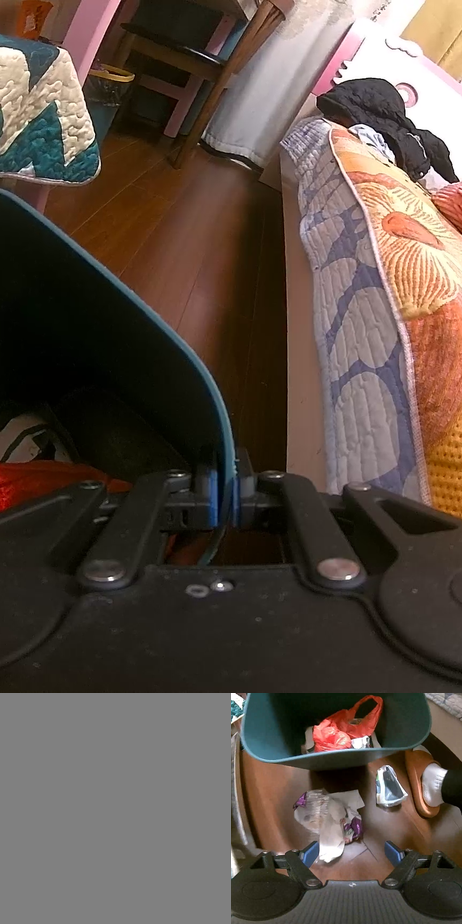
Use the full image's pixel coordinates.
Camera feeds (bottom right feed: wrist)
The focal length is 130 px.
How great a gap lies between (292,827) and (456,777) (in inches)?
16.47

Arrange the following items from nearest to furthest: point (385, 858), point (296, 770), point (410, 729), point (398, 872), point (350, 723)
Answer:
point (398, 872)
point (410, 729)
point (350, 723)
point (385, 858)
point (296, 770)

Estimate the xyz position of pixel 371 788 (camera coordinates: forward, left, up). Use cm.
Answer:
(36.7, -7.0, 5.6)

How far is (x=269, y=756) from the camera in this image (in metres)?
0.156

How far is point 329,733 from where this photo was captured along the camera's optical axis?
19.4cm

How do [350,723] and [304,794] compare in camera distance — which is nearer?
[350,723]

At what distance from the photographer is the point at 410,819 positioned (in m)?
0.334

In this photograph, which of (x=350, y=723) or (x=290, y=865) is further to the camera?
(x=350, y=723)

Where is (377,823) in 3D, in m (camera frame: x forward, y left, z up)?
(0.328, -0.079, -0.037)

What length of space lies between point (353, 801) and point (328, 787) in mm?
83

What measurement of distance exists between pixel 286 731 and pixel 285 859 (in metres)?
0.252

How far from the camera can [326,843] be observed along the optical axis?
0.873 ft

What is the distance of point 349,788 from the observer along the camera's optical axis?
0.364 m

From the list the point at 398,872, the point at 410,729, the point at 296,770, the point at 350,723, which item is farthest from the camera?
the point at 296,770

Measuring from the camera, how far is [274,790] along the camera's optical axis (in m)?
0.357

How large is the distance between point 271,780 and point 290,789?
3.43 inches

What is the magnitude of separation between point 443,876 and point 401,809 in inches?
12.26

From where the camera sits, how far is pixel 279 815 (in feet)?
1.076

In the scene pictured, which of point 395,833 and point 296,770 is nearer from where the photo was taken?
point 395,833

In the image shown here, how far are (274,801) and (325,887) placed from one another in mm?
353

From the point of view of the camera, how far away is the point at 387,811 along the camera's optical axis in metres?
0.341

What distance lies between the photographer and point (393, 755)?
0.424 metres

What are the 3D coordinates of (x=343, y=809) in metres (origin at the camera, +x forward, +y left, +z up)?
(0.297, 0.006, -0.003)
